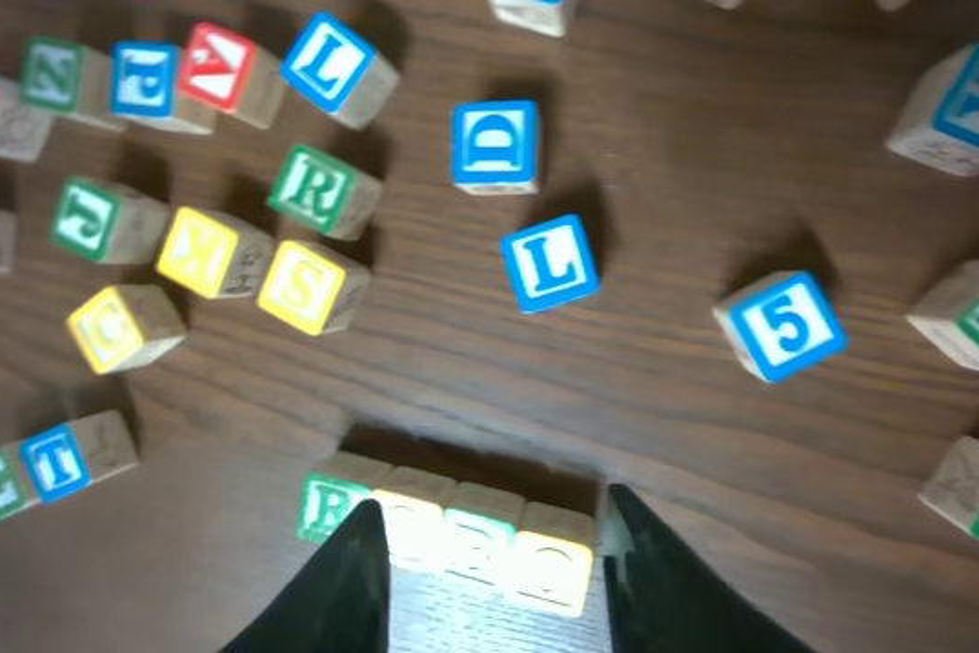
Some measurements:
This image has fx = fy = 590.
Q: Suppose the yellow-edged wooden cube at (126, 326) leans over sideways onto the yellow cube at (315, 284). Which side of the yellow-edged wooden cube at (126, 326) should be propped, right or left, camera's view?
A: Right
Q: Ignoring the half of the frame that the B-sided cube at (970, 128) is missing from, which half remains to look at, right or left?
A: Right
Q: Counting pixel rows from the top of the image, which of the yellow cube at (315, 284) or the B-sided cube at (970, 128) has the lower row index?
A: The B-sided cube
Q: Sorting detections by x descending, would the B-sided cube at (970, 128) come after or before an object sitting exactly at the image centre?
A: Before
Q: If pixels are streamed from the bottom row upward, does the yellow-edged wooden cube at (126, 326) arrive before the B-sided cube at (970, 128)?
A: Yes
